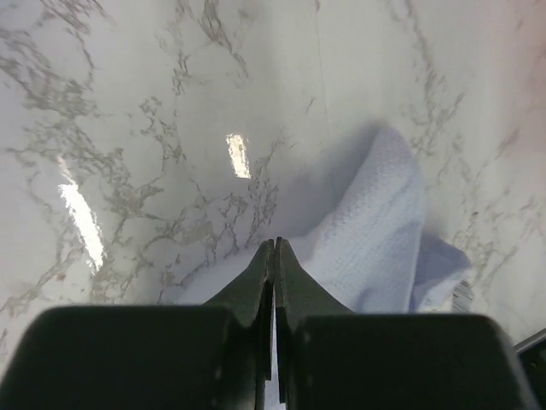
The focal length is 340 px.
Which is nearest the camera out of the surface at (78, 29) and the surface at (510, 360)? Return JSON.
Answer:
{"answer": "surface at (510, 360)"}
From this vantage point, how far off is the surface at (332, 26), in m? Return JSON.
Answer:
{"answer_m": 0.231}
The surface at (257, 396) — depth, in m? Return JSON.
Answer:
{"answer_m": 0.075}
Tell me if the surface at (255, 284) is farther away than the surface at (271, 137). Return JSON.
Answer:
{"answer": false}
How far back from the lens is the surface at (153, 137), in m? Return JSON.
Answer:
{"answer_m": 0.207}
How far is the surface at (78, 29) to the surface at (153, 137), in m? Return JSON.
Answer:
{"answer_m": 0.067}
